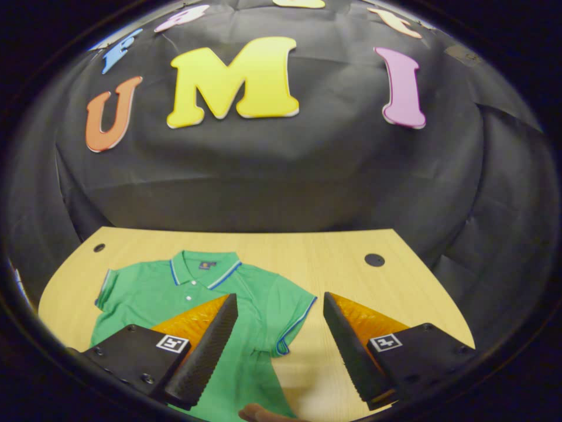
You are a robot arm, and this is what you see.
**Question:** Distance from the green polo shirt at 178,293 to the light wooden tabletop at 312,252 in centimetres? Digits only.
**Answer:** 33.0

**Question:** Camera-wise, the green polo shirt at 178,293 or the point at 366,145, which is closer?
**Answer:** green polo shirt at 178,293

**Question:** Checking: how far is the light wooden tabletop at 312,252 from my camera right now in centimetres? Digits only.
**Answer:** 45.6

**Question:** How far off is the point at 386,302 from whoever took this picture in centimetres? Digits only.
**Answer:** 29.1

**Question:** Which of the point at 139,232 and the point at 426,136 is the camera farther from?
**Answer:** point at 139,232

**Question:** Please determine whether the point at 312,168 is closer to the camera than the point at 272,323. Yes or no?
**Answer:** No

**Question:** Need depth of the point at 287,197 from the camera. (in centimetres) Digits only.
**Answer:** 49.9

